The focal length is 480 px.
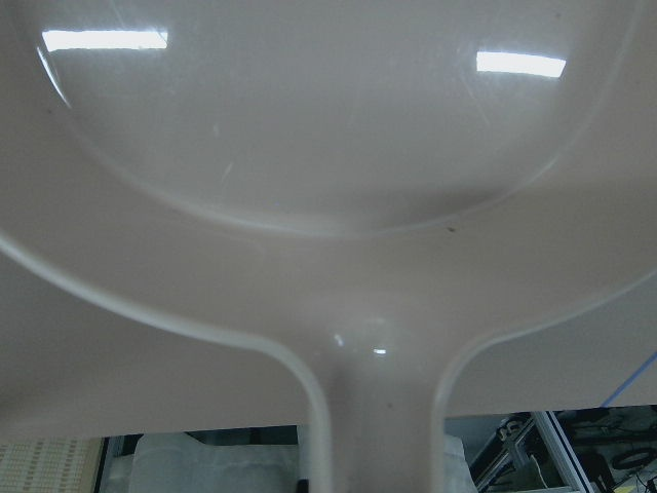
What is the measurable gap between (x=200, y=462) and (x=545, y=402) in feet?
2.676

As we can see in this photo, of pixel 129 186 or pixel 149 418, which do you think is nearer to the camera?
pixel 129 186

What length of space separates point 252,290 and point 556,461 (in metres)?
1.298

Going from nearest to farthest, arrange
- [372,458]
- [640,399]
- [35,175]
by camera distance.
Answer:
1. [372,458]
2. [35,175]
3. [640,399]

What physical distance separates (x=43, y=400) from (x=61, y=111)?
1.267ft

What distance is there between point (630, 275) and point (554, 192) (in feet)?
0.149

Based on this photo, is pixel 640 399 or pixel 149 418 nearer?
pixel 149 418

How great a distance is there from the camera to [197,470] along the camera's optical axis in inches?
43.08

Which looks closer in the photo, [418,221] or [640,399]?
[418,221]

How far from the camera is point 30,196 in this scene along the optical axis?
145mm

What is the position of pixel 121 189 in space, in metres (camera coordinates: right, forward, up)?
(-0.078, 0.179, 0.022)

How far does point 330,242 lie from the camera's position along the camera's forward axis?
184 millimetres

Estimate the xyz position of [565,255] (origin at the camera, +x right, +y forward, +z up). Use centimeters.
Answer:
(8.6, 17.3, -0.2)

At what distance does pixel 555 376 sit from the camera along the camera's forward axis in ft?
1.920

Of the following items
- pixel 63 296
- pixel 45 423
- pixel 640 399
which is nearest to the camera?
pixel 63 296

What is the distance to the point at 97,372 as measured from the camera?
1.444 feet

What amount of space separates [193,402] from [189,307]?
1.285 feet

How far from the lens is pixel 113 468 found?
1086 mm

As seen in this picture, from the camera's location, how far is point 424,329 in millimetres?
156

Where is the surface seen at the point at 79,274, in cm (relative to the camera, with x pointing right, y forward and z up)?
(-6.7, 12.8, -0.7)

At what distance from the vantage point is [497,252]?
0.184m

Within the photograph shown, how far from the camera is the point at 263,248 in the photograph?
0.600 ft

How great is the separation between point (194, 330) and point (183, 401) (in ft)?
1.306
